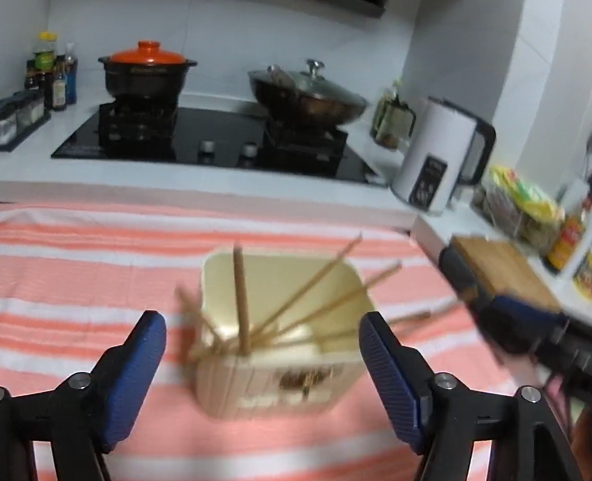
how much further is the point at [366, 124] than the point at [399, 309] from the cam
[millimeters]
Answer:
668mm.
Could you check if the point at [86, 320] is closer to the camera than 600mm?
Answer:
Yes.
What distance separates the point at [169, 138] from the camera, in millimeters?
Answer:
663mm.
How far apart, point to point, are the point at [95, 97] and the point at [366, 124], in millimeters?
Answer:
983mm.
Let me know the depth of the point at [95, 97]. [millimeters]
Answer:
831mm.
Estimate depth: the point at [130, 472]. [millimeters]
Answer:
205mm.
Estimate the camera's range to the point at [186, 311]. [millimeters]
Answer:
379mm.
Estimate the distance that separates the point at [399, 309] and the point at [169, 138]. [millimeters]
Answer:
592mm.
